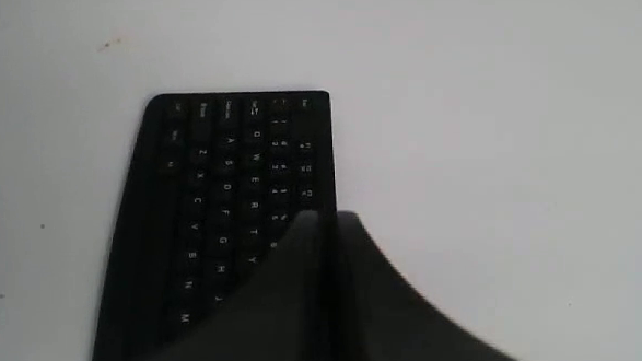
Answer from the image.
Estimate the left/right move needed to align the gripper with the keyboard at pixel [226, 165]. No need to be exact. left by 6cm
Along the line the hand is pointing, how far ahead of the fingertips does the keyboard at pixel [226, 165] lie? No need to be exact. 25cm
